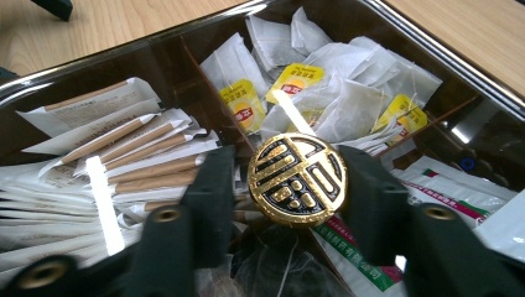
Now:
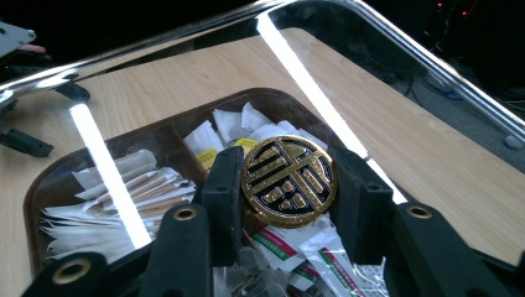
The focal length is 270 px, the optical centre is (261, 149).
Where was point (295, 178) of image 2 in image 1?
moved
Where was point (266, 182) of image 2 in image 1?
moved
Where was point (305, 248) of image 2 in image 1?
hidden
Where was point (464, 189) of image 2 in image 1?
out of view
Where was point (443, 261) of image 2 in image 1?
on the gripper
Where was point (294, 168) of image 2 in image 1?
moved
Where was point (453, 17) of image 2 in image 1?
out of view
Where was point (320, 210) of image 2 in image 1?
on the gripper
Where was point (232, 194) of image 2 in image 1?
on the gripper
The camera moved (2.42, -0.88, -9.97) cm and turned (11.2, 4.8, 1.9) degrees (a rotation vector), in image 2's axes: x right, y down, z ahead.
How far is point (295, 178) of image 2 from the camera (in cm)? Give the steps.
Same point in image 1: it moved, so can't triangulate
Estimated depth ≈ 9.2 cm
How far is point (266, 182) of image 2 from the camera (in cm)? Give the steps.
Same point in image 1: it moved, so can't triangulate
Estimated depth ≈ 9.2 cm
